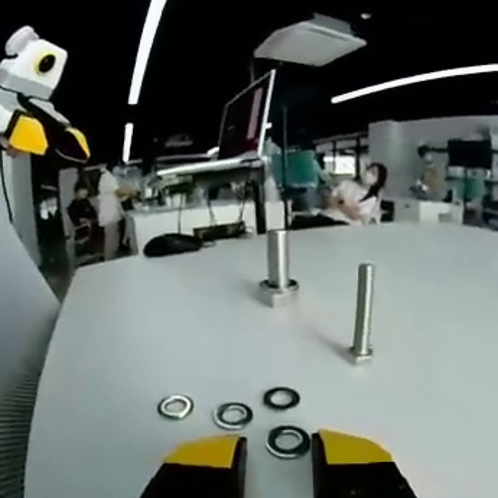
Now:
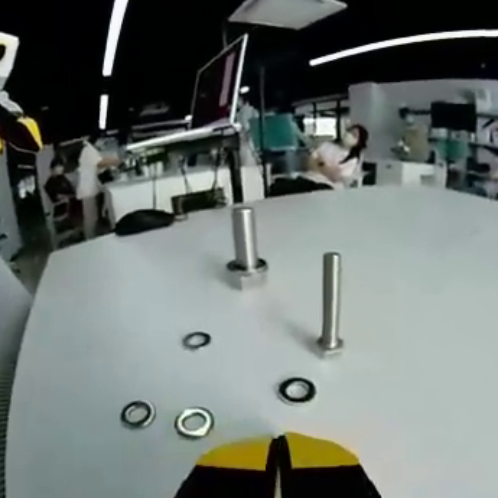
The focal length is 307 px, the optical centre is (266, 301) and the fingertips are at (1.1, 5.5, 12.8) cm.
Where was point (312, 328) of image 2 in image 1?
[343, 339]
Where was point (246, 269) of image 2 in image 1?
[278, 287]
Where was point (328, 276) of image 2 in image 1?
[362, 285]
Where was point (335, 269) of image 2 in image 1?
[369, 279]
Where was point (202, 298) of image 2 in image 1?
[233, 314]
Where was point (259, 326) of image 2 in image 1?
[290, 338]
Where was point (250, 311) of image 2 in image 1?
[281, 325]
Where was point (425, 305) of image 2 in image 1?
[447, 322]
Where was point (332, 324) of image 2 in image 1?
[364, 331]
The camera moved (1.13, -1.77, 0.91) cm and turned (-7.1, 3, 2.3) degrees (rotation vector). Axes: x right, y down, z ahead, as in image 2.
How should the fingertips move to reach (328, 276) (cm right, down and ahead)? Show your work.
Match in image 1: (362, 285)
Lens distortion: small
Without the rotation = (362, 285) rotated by (7.1, -3, -2.3) degrees = (344, 243)
Shift in y = 243 - 276 = -33 px
Pixels from centre = 243 - 301 = -58 px
Depth = (focal length × move down - pixels from centre × move ahead) / shift = (307 × (-1.77) - (-58) × 0.91) / (-33) = (-543.39 - (-52.78)) / (-33) = -490.61 / (-33) = 14.9 cm
Right of the camera = (x - centre x) × depth / focal length = (328 - 266) × 14.9 / 307 = 3.0 cm
Down from the camera = (y - centre y) × depth / focal length = (276 - 301) × 14.9 / 307 = -1.2 cm
Offset = (right, down, depth) - fingertips = (3.0, -1.2, 14.9) - (1.1, 5.5, 12.8) = (1.9, -6.7, 2.1) cm
Between the fingers? no
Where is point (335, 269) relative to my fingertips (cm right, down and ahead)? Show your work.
Match in image 1: (369, 279)
Lens distortion: small
Without the rotation = (369, 279) rotated by (7.1, -3, -2.3) degrees = (351, 237)
Shift in y = 237 - 269 = -32 px
Pixels from centre = 237 - 301 = -64 px
Depth = (focal length × move down - pixels from centre × move ahead) / shift = (307 × (-1.77) - (-64) × 0.91) / (-32) = (-543.39 - (-58.24)) / (-32) = -485.15 / (-32) = 15.2 cm
Right of the camera = (x - centre x) × depth / focal length = (335 - 266) × 15.2 / 307 = 3.4 cm
Down from the camera = (y - centre y) × depth / focal length = (269 - 301) × 15.2 / 307 = -1.6 cm
Offset = (right, down, depth) - fingertips = (3.4, -1.6, 15.2) - (1.1, 5.5, 12.8) = (2.3, -7.1, 2.4) cm
Between the fingers? no
